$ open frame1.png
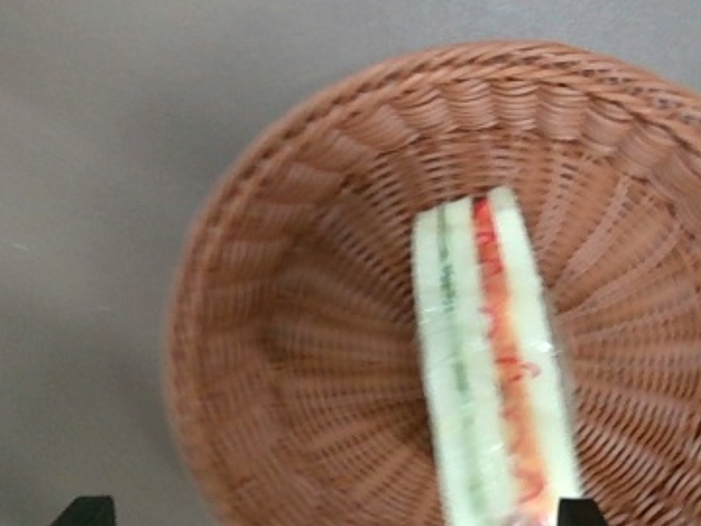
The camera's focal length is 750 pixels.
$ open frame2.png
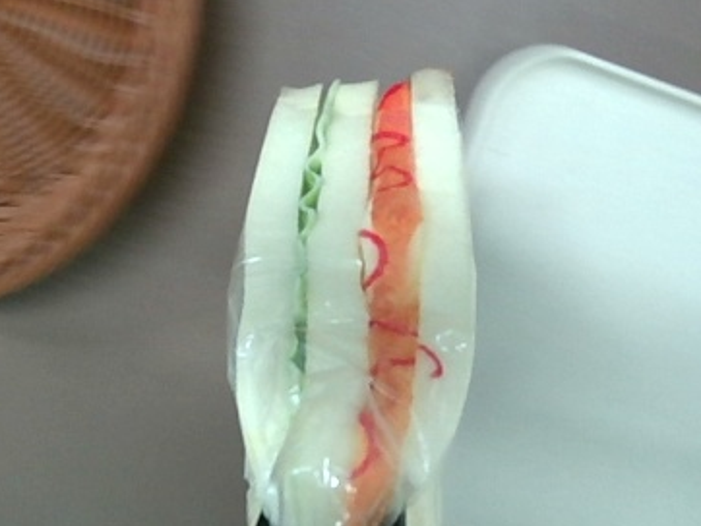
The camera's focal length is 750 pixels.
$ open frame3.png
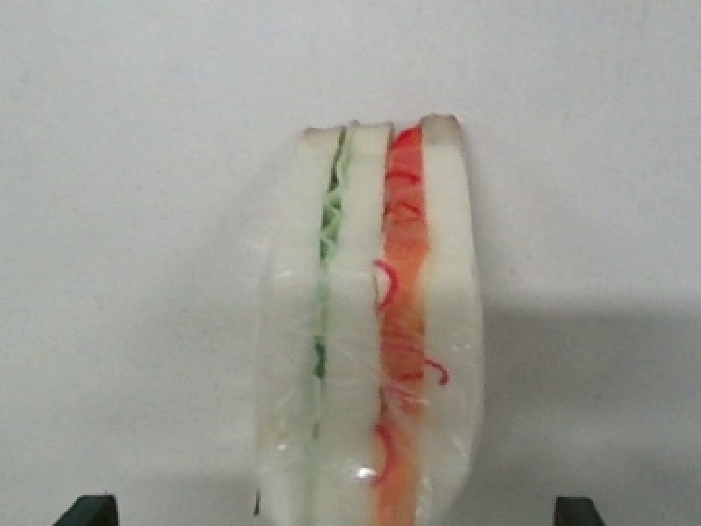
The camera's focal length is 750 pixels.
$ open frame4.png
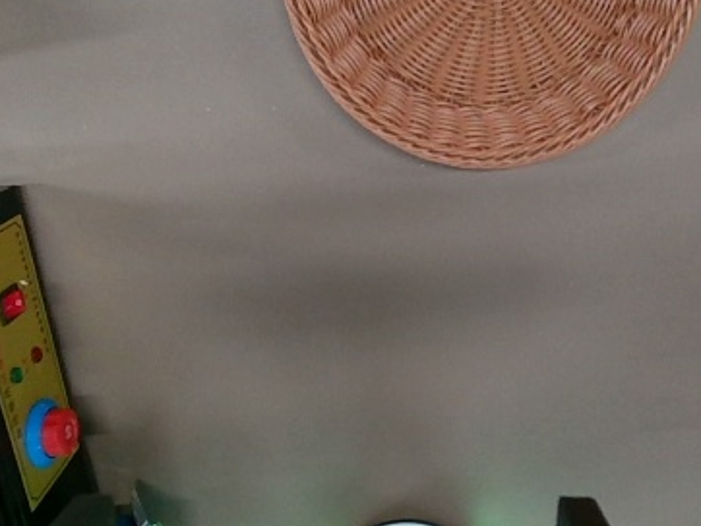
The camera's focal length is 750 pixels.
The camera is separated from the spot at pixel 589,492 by 71.1 cm.
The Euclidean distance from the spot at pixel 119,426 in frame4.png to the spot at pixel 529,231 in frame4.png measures 42.6 cm.
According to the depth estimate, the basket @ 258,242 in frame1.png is 35.0 cm from the camera.
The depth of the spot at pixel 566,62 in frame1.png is 28.7 cm.
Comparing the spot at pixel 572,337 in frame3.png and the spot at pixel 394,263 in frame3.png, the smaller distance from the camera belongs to the spot at pixel 394,263 in frame3.png.
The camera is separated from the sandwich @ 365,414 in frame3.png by 15.9 cm.
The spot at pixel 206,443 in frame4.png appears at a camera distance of 72.7 cm.
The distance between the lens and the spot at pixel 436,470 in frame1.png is 38.1 cm.
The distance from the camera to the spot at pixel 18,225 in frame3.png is 23.6 cm.
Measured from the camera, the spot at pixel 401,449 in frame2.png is 13.9 cm away.
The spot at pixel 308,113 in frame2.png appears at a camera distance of 19.4 cm.
